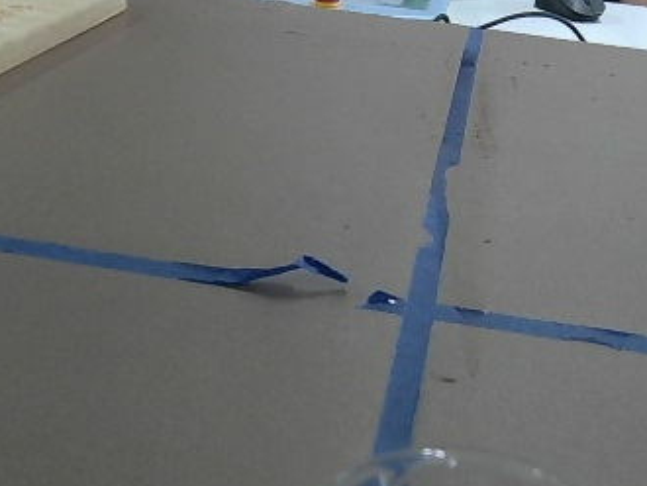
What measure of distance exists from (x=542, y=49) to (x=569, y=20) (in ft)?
1.97

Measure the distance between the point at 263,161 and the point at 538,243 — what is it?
0.13 m

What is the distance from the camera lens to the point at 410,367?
0.900 ft

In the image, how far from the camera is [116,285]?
0.30 m

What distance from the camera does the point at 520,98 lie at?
51.9cm

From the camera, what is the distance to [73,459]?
23.0 centimetres

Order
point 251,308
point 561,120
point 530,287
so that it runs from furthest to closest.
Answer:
point 561,120
point 530,287
point 251,308

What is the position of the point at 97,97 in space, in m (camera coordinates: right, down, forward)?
(-0.114, -0.074, 0.464)

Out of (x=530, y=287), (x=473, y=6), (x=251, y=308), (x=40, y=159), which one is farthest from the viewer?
(x=473, y=6)

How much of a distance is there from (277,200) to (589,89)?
263mm

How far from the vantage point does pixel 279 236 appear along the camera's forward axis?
0.34m

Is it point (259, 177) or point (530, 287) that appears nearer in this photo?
point (530, 287)

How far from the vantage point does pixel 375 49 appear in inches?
22.89

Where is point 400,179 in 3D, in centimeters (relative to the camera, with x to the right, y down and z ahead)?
(3.4, -2.8, 40.1)

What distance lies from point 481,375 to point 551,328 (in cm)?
4.1

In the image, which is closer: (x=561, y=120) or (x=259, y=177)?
(x=259, y=177)

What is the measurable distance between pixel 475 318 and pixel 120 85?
0.26 meters

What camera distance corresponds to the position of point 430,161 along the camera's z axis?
423 millimetres

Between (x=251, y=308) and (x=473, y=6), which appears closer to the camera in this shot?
(x=251, y=308)

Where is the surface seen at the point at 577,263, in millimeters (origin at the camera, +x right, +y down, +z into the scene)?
(97, 8, 343)

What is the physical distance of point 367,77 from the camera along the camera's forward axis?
0.53 meters

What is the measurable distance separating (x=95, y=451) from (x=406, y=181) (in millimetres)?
208

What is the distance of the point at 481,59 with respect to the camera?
0.58 meters
